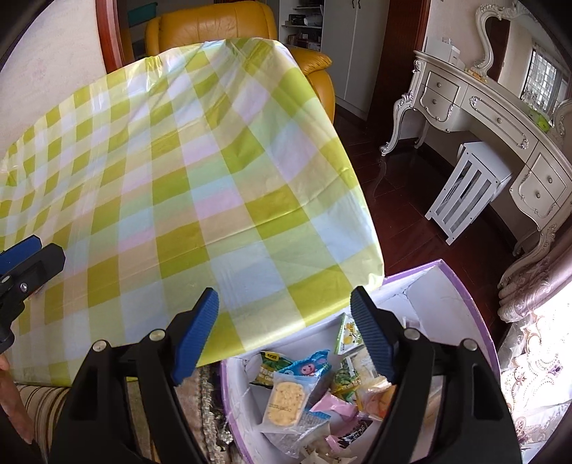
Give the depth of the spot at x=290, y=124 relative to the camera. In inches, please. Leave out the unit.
9.3
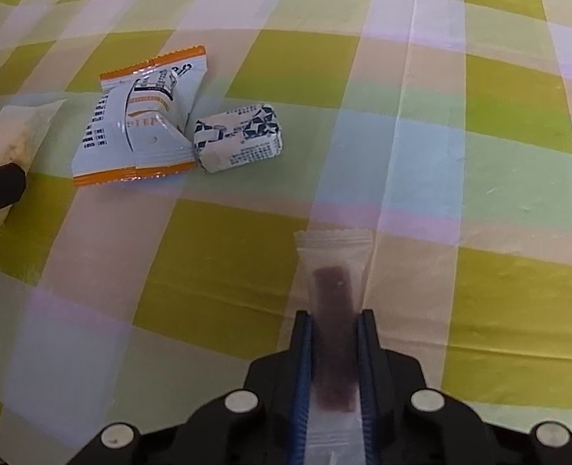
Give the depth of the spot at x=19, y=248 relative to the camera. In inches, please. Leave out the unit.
6.7
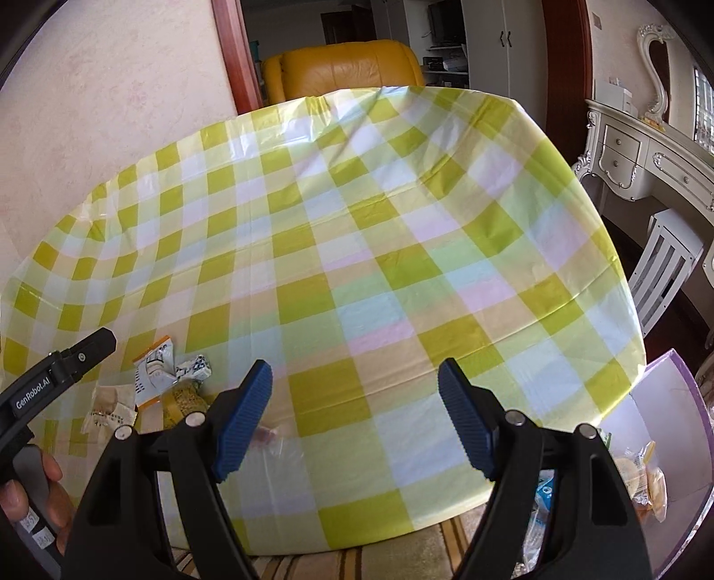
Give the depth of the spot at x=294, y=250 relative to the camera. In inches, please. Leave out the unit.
13.2
